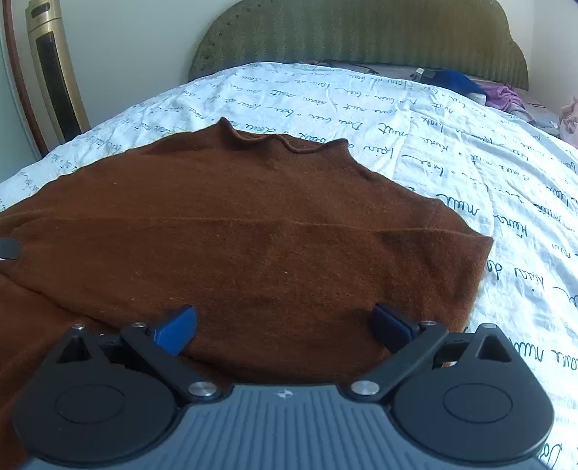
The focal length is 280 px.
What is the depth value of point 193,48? Maybe 81.3 centimeters.
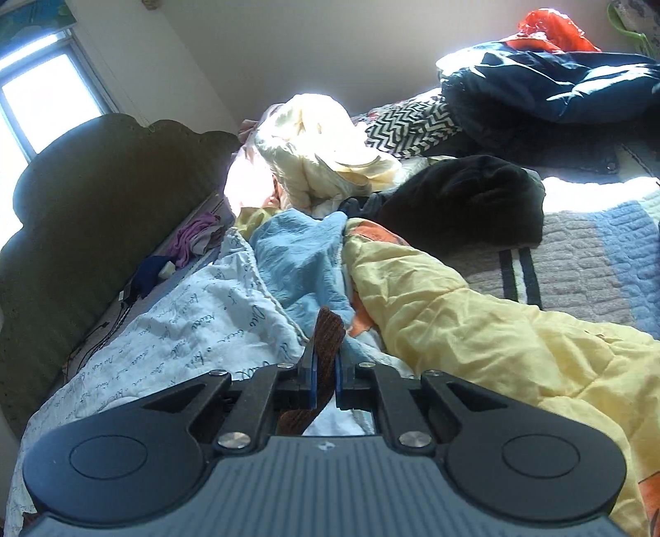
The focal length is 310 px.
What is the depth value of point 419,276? Maybe 25.0 centimeters.
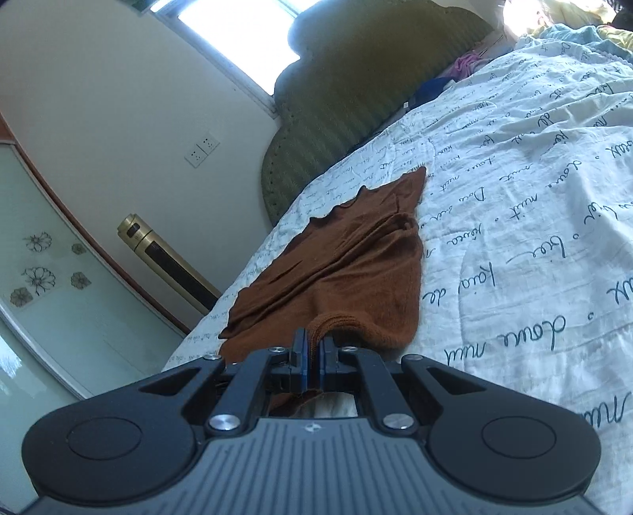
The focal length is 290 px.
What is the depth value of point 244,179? Maybe 136.8 centimeters.
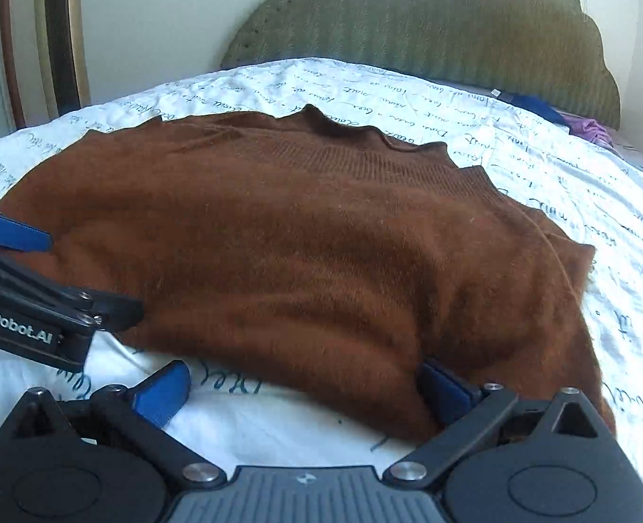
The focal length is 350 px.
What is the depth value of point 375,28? Maybe 95.7 centimeters.
